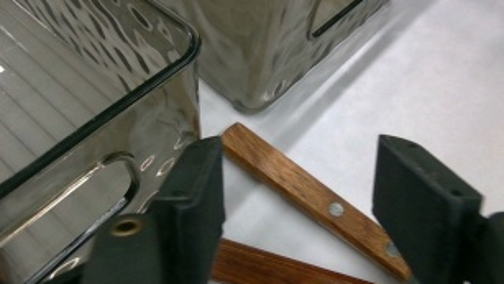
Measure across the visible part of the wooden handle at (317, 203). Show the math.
True span ≈ 1.4 cm
Edge pixels: (308, 216), (328, 190)
Span in the image = sqrt((328 - 308)^2 + (216 - 190)^2) = 33 px
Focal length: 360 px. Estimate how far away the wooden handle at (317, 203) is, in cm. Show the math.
Depth = focal length * true span / span in the image = 360 * 1.4 / 33 = 15.3 cm
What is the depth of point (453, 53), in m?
0.226
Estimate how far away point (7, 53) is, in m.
0.182
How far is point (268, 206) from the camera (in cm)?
15.8
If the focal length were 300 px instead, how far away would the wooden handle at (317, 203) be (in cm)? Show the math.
Depth = focal length * true span / span in the image = 300 * 1.4 / 33 = 12.7 cm
